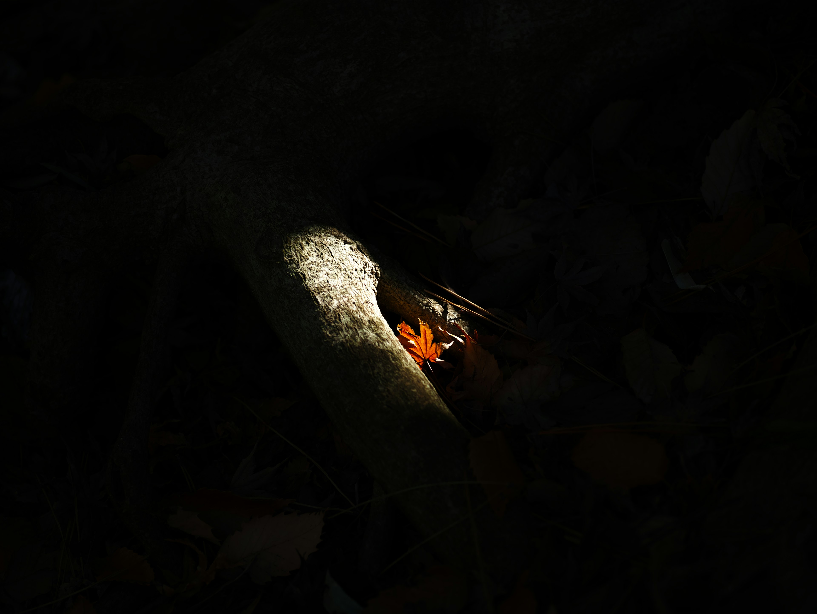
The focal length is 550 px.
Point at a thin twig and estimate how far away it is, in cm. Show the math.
Location: (296, 448)
Endpoints: (233, 397), (354, 504)
Apparent size = sqrt((354 - 233)**2 + (504 - 397)**2) = 162 px
Physical size ~ 12.5 cm
Distance = focal length * physical size / apparent size = 550 * 12.5 / 162 = 42.4 cm
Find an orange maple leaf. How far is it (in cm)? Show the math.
Location: (421, 343)
Endpoints: (397, 325), (447, 363)
Apparent size = sqrt((447 - 397)**2 + (363 - 325)**2) = 63 px
Physical size ~ 4.7 cm
Distance = focal length * physical size / apparent size = 550 * 4.7 / 63 = 41.0 cm
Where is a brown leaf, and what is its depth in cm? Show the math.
Location: (227, 503)
Endpoints: (171, 498), (291, 502)
Apparent size = sqrt((291 - 171)**2 + (502 - 498)**2) = 120 px
Physical size ~ 8.8 cm
Distance = focal length * physical size / apparent size = 550 * 8.8 / 120 = 40.3 cm
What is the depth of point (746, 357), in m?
0.381
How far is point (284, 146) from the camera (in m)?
0.439
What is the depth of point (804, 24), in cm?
44.6
